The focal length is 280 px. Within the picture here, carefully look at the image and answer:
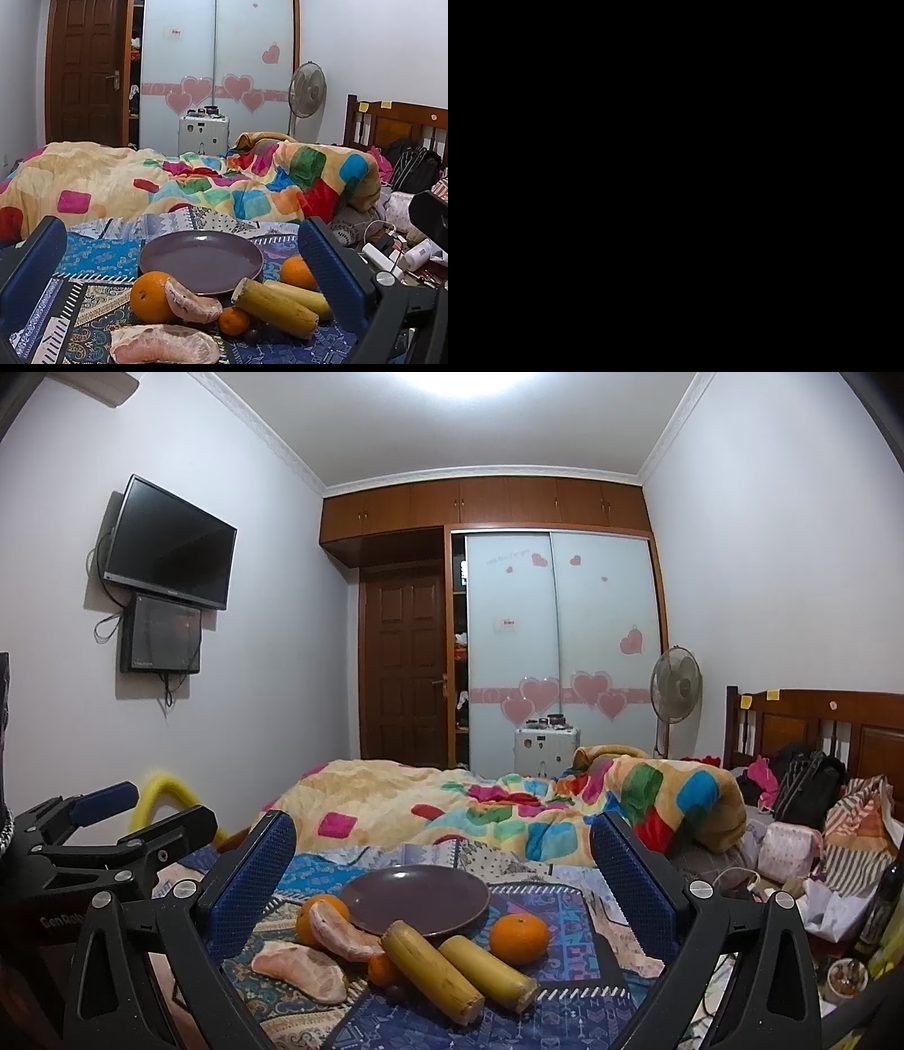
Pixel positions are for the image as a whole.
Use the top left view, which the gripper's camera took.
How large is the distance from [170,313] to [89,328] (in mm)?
103

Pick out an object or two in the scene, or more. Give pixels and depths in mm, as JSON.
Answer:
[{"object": "small mandarin", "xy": [234, 321], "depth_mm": 289}, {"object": "purple plate", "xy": [201, 262], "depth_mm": 443}]

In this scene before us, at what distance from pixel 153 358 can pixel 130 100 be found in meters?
2.198

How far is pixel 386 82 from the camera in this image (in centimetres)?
143.0

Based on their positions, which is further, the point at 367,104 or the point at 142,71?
the point at 142,71

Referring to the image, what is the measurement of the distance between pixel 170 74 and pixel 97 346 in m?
2.173

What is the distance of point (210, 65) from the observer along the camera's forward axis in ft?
7.143

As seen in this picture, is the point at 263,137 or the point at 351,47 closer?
the point at 263,137

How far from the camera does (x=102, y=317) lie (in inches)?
11.77

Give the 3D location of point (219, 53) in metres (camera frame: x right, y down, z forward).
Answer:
(-0.011, -1.075, 2.165)

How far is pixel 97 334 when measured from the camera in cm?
26.8

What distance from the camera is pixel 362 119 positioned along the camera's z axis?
5.508 ft

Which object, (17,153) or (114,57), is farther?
(114,57)

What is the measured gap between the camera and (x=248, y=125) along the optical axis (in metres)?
2.406

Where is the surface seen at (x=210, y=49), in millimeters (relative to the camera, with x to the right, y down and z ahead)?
(-90, -1102, 2136)

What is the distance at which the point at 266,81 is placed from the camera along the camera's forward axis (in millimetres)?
2342

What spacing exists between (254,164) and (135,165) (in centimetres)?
50.4

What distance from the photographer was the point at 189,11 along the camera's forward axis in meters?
1.990
